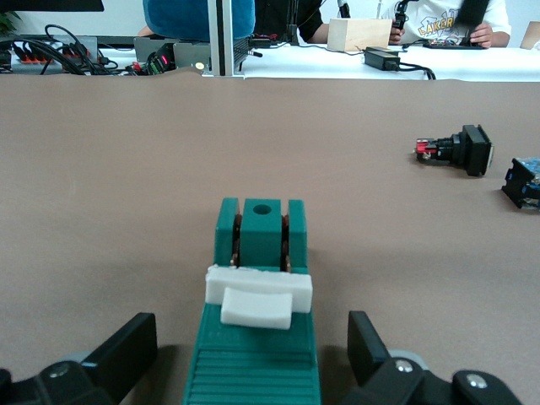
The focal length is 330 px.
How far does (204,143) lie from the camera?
1.132 ft

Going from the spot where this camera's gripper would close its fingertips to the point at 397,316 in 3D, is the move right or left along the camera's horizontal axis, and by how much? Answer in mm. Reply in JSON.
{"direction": "right", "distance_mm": 73}

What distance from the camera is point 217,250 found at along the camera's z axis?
0.14m

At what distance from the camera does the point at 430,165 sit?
0.32 m

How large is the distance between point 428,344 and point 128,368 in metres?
0.13

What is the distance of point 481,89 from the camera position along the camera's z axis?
594 millimetres

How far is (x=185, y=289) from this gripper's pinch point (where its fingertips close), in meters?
0.04

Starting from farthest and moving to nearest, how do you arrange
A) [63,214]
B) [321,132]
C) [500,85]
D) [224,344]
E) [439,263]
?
[500,85], [321,132], [63,214], [439,263], [224,344]

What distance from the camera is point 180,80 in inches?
23.33

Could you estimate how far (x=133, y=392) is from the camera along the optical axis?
0.423 ft

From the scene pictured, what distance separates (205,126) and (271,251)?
0.28 m

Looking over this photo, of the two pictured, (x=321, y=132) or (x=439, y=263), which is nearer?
(x=439, y=263)

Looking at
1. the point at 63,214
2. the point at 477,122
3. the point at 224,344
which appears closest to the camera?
the point at 224,344

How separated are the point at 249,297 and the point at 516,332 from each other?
0.14 m

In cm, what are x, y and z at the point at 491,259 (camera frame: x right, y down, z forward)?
(13.6, 3.3, 20.2)

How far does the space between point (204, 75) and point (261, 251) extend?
1.878 ft

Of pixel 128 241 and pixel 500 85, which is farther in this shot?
pixel 500 85

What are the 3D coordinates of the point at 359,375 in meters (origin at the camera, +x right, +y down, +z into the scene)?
(0.035, 0.067, 0.129)

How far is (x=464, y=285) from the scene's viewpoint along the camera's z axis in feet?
0.60

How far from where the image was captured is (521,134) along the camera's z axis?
39.7cm

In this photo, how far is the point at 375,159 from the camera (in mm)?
324

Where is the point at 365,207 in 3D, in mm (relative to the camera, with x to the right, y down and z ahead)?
(71, 1, 249)

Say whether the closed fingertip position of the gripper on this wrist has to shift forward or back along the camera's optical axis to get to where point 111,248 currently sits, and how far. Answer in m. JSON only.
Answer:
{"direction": "forward", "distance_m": 0.037}

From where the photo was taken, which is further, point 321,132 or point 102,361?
point 321,132

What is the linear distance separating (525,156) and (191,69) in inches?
23.37

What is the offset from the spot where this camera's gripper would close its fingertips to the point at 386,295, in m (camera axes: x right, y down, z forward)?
(0.071, -0.014, 0.010)

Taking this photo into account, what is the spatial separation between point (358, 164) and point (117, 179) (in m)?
0.22
